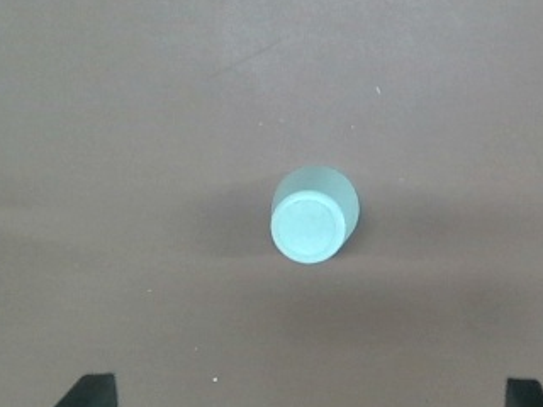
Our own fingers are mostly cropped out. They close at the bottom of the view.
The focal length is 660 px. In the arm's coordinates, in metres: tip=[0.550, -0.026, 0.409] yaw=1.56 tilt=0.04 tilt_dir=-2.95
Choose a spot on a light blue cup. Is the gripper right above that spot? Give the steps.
Light blue cup: at (314, 207)
Spot straight below the gripper: (349, 195)
Error right in the image ≈ -0.025 m
Error up in the image ≈ -0.003 m
Image right, in the arm's axes = (cos(yaw), sin(yaw)) = (cos(1.56), sin(1.56)) = (0.011, 1.000)
Image up, in the arm's axes = (-sin(yaw), cos(yaw)) = (-1.000, 0.011)
Move = error right × image right + error up × image up = -0.025 × (0.011, 1.000) + (-0.003) × (-1.000, 0.011) = (0.003, -0.025) m
Goal = tip + move = (0.550, -0.026) + (0.003, -0.025) = (0.553, -0.051) m
Distance to move = √(0.003² + (-0.025)²) = 0.025 m
Lined up (within 0.02 m)? 0.025 ≥ 0.02, so no
